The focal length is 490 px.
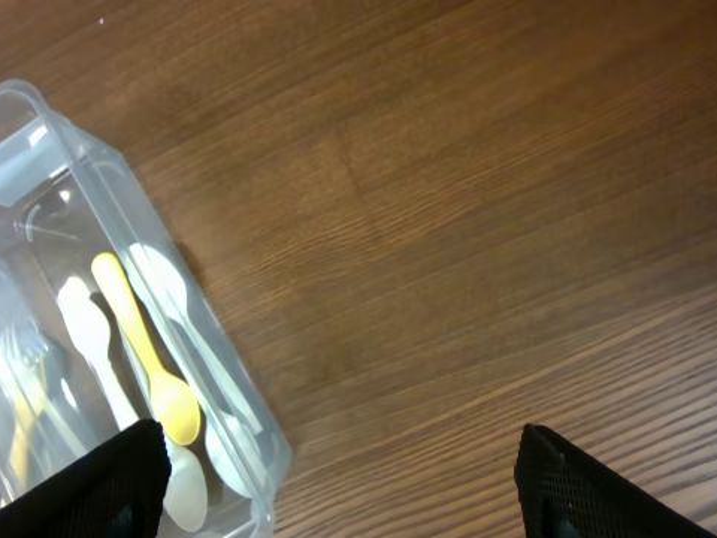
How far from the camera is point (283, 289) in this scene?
0.36m

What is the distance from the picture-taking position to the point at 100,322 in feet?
1.22

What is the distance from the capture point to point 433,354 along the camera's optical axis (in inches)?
13.63

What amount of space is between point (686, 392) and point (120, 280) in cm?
40.8

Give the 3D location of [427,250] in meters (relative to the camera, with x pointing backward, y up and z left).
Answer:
(-0.351, 0.013, -0.050)

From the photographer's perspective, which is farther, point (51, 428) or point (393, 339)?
point (51, 428)

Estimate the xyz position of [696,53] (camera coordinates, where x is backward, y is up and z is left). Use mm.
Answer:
(-339, 149, -233)

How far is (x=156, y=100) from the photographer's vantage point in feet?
1.25

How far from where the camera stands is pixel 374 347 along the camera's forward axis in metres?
0.35

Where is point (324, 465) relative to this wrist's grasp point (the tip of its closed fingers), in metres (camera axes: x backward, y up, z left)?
(-0.256, -0.108, 0.021)

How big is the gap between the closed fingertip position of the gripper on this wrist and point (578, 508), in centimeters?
4.3

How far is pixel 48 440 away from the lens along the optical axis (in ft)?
1.23

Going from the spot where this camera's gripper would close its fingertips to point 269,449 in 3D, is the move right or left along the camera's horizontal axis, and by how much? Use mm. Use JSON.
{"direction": "left", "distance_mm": 62}

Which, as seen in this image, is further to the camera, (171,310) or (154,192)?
(154,192)

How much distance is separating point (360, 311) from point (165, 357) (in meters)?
0.15

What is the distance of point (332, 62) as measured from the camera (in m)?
0.37

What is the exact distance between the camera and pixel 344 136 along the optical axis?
1.190ft

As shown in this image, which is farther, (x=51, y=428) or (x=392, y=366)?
(x=51, y=428)

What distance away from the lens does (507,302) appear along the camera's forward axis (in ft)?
1.12

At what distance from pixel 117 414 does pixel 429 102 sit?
0.34 meters

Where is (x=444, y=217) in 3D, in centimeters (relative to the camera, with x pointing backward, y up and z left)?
(-35.1, 3.7, -6.1)

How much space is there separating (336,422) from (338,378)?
0.03 meters

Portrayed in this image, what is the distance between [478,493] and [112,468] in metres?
0.32

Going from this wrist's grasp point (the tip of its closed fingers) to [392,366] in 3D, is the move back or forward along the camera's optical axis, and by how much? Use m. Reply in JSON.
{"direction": "forward", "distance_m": 0.254}

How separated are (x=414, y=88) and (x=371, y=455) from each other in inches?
10.56
